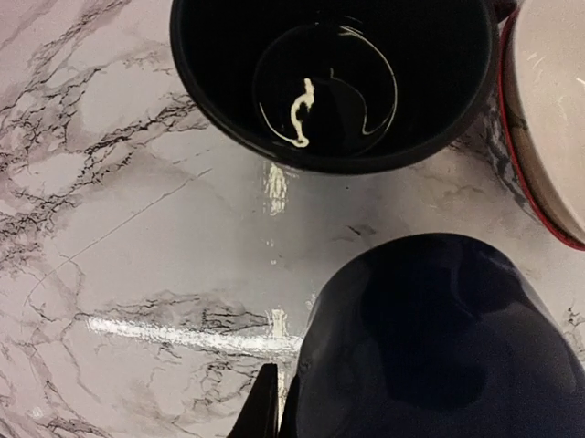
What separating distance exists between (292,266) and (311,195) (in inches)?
1.46

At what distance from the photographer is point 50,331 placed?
6.93 inches

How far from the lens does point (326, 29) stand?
5.40 inches

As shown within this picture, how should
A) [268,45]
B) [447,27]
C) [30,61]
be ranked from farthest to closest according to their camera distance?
[30,61] > [268,45] > [447,27]

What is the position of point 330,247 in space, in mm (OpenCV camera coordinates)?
(23, 16, 156)

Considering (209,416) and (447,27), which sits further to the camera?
(209,416)

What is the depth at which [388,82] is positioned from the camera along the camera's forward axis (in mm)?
137

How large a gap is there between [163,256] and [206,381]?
0.264 feet

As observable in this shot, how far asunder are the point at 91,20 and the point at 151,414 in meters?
0.270

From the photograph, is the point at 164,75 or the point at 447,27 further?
the point at 164,75

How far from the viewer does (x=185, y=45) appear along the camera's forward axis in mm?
69

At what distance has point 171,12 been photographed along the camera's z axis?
0.067m

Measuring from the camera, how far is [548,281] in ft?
0.487

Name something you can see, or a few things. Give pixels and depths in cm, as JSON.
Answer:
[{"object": "bowl", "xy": [548, 109], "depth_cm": 7.6}]

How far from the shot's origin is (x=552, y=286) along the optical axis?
149 mm

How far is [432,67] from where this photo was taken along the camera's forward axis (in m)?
0.096

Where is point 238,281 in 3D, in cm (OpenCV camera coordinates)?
(-2.4, 3.4, 16.1)
